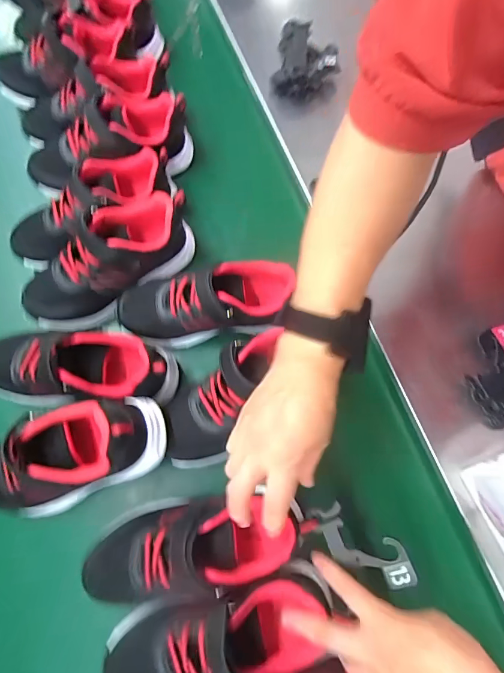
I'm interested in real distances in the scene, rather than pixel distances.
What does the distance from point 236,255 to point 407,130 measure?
30.2 cm

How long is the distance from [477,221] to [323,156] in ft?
0.793

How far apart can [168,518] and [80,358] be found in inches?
7.17

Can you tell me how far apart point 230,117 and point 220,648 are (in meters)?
0.647

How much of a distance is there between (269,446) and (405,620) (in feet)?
0.509

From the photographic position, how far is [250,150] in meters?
0.547

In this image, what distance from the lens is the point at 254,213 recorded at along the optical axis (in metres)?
0.519

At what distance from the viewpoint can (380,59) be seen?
0.214 m

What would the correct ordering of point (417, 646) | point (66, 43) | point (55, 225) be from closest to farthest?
point (417, 646) → point (55, 225) → point (66, 43)

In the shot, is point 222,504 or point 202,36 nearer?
point 222,504

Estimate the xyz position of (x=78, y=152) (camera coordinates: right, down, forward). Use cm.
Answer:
(-22.2, -23.3, 47.4)

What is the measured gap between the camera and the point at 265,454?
26.5cm

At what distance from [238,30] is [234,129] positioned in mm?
202

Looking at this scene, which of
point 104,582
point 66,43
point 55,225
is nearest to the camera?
point 104,582

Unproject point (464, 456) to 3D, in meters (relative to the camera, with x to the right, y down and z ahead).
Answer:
(0.234, 0.133, 0.386)

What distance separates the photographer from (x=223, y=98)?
572 millimetres

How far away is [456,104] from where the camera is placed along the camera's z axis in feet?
0.674

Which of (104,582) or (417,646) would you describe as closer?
(417,646)

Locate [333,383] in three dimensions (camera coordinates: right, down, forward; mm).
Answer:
(63, 37, 274)

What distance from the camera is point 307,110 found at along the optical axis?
54.2 centimetres

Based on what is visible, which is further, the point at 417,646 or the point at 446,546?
the point at 446,546

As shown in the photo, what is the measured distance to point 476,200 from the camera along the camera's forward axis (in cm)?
50.9

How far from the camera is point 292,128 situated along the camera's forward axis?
1.751 ft
